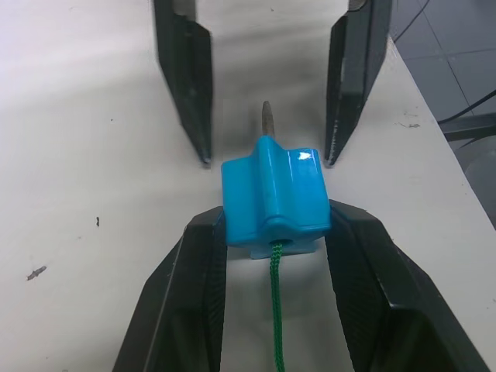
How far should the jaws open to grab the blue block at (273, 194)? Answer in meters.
Roughly 0.030 meters.

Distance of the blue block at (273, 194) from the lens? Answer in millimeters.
Roughly 81 millimeters.

